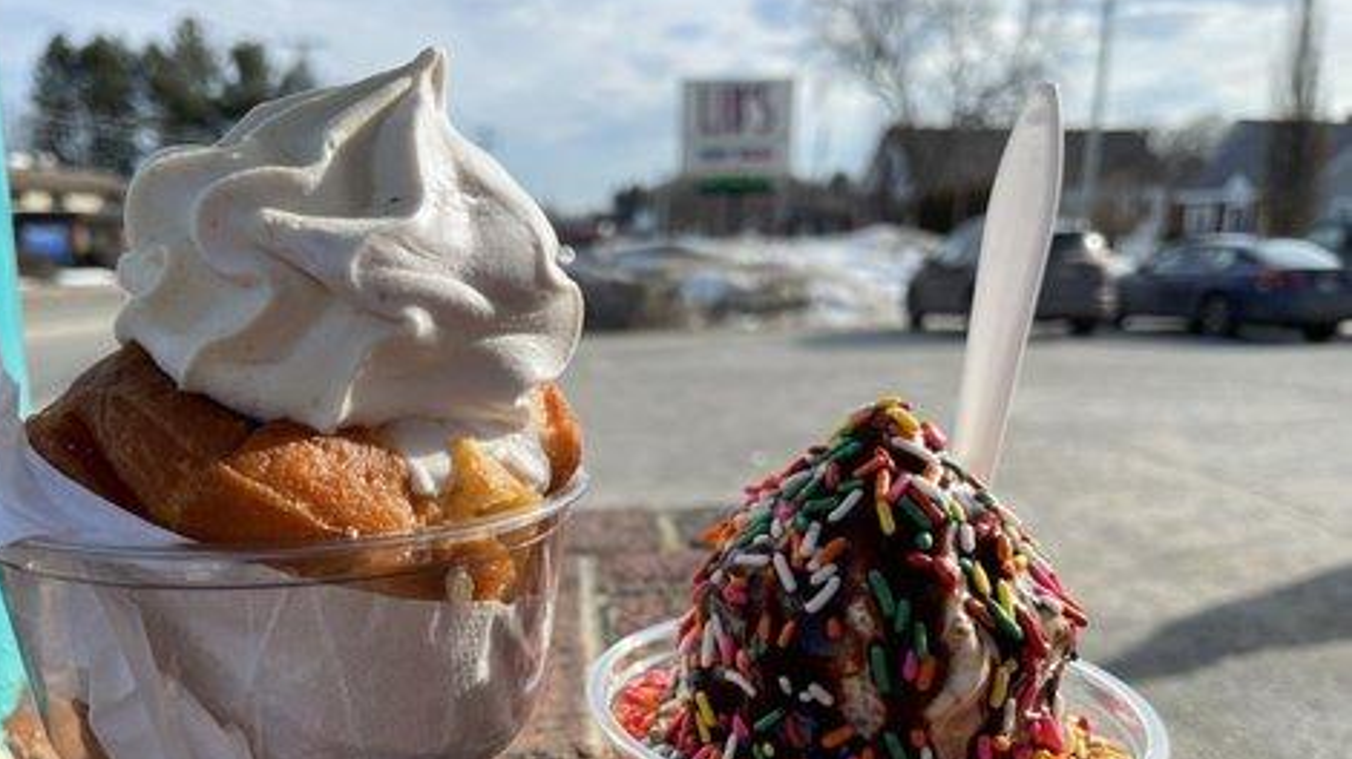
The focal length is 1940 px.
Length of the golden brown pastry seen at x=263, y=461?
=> Around 9.1 centimetres
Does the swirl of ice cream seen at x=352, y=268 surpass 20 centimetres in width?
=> No
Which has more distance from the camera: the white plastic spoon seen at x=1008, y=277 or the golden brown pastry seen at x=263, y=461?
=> The white plastic spoon
